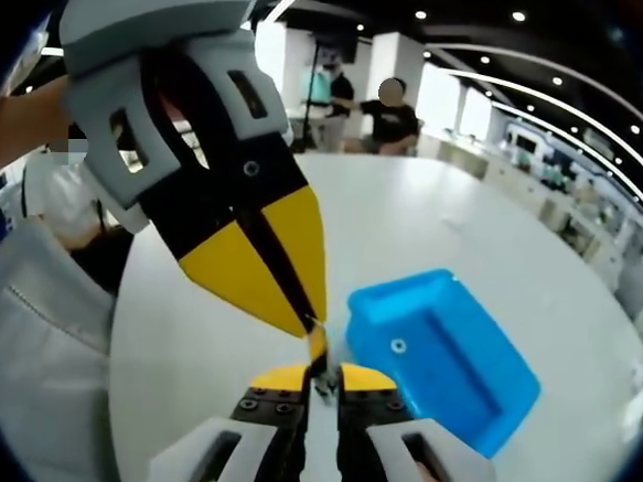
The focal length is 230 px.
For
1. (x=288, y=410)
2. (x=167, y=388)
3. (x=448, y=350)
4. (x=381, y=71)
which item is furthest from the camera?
(x=381, y=71)

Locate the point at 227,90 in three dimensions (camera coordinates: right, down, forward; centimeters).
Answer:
(-3.4, -5.4, 6.6)

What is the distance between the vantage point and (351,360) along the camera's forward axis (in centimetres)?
19.2

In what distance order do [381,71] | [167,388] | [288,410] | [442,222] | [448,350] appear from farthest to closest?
[381,71] > [442,222] > [448,350] > [167,388] > [288,410]

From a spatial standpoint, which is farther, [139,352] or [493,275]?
[493,275]

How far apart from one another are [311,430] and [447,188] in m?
0.729

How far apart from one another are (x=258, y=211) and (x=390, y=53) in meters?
3.722

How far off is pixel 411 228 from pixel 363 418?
0.383 metres

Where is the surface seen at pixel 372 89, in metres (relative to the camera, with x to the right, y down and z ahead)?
(0.785, -2.371, 3.030)

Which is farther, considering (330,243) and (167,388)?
(330,243)

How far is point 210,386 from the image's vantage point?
152mm

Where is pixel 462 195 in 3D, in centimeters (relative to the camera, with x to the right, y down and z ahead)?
(43.5, -14.3, 61.6)

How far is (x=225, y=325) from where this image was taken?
0.676 ft

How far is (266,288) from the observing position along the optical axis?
73mm

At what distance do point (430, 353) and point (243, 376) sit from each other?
0.595 feet

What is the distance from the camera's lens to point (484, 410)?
13.8 cm

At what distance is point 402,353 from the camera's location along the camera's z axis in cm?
20.0

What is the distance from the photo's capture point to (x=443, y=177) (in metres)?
0.758

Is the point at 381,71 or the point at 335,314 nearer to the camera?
the point at 335,314

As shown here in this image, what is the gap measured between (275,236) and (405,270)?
267mm

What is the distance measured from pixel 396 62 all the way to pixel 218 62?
3615mm

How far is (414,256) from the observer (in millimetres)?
335

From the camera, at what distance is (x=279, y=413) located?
0.062m
